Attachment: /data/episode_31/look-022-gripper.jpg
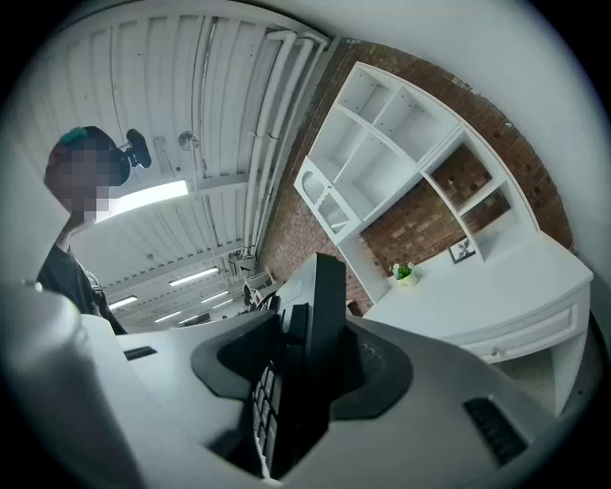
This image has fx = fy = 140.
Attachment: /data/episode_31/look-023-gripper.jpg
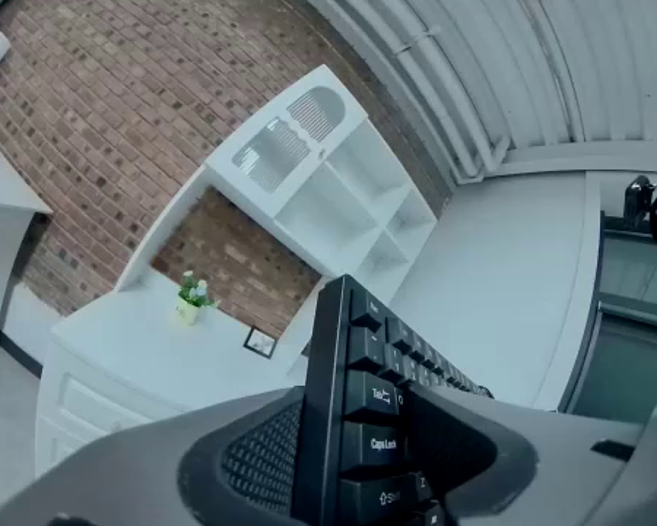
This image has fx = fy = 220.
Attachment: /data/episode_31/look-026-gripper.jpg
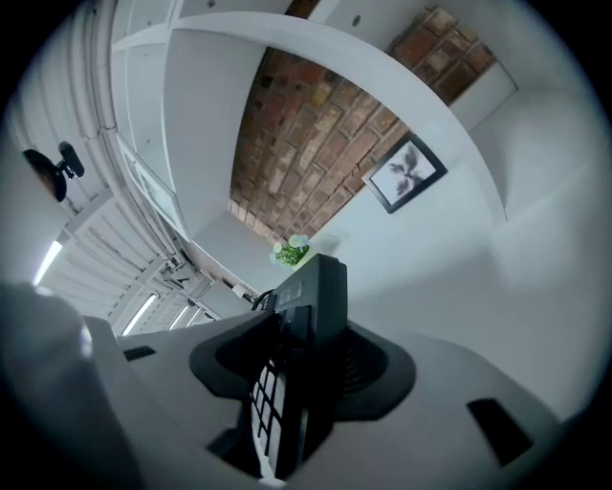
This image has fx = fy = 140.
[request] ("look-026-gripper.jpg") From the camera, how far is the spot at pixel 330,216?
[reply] approximately 0.55 meters
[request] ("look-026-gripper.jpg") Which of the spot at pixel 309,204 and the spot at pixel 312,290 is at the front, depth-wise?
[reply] the spot at pixel 312,290
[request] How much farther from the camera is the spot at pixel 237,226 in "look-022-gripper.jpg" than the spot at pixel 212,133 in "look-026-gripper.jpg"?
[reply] 2.79 meters
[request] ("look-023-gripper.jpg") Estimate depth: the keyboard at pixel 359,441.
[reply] approximately 0.08 meters
